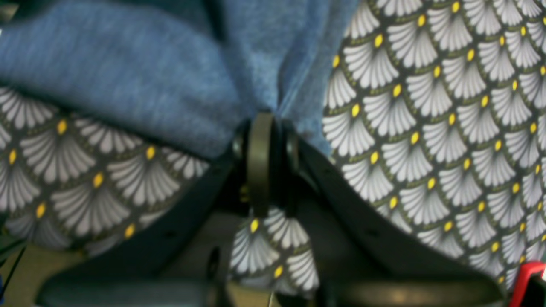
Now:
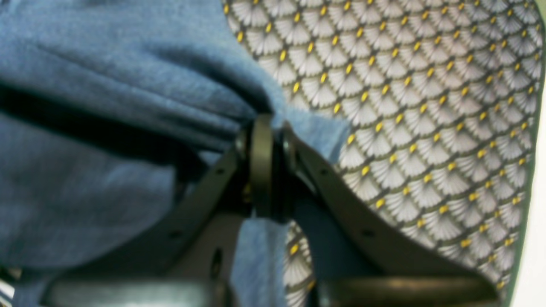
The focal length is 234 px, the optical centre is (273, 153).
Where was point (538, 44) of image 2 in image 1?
out of view
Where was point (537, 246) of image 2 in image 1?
out of view
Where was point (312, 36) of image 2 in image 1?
out of view
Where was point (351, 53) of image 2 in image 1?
out of view
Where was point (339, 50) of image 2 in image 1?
out of view
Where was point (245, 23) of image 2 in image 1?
out of view
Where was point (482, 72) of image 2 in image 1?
out of view
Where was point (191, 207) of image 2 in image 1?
on the gripper
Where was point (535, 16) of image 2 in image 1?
out of view
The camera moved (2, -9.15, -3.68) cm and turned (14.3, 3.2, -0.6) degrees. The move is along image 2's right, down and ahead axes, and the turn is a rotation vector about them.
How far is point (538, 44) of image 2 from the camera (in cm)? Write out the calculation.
In image 1: out of view, so can't triangulate
Estimated depth ≈ 26.7 cm
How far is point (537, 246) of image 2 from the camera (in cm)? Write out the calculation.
In image 1: out of view, so can't triangulate
Estimated depth ≈ 21.5 cm
